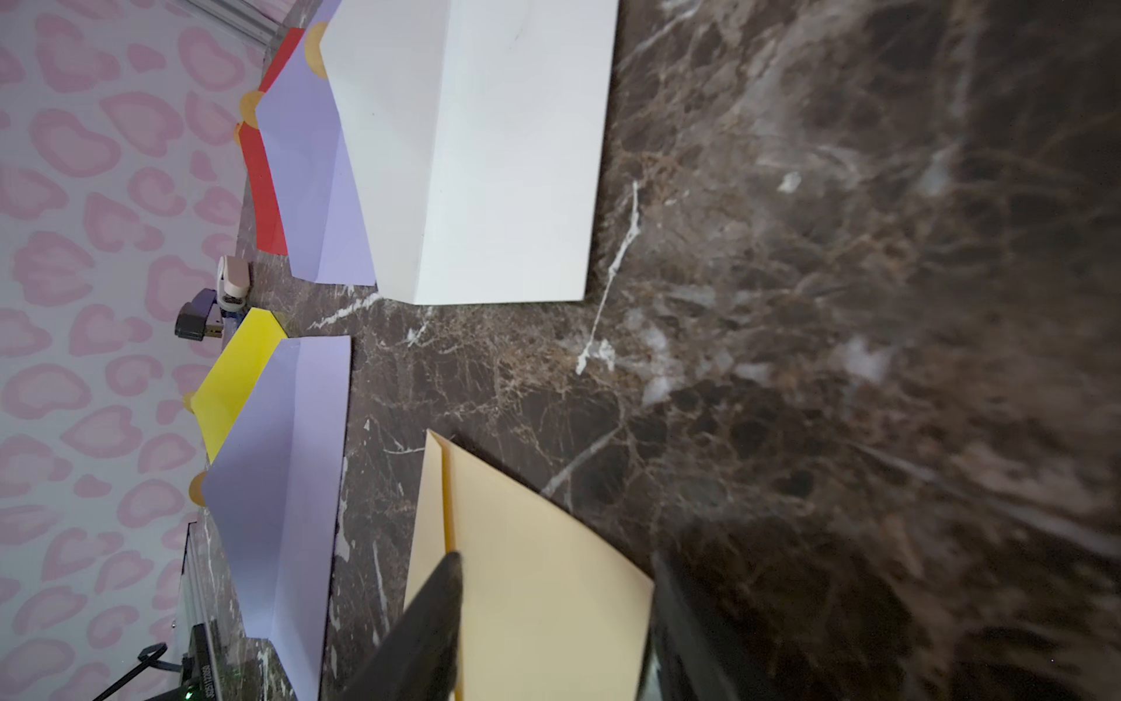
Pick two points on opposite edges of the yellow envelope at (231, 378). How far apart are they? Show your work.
Actual size: about 14.3 cm
Opposite edges: (201, 430), (271, 313)
Apparent size = sqrt((271 - 201)^2 + (430 - 313)^2) = 136 px
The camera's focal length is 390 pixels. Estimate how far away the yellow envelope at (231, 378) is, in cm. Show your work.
Distance = focal length * actual size / apparent size = 390 * 14.3 / 136 = 41.0 cm
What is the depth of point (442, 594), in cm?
7.9
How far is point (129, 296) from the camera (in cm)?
55.0
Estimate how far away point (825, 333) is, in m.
0.080
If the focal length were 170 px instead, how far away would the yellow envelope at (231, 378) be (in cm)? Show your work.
Distance = focal length * actual size / apparent size = 170 * 14.3 / 136 = 17.9 cm
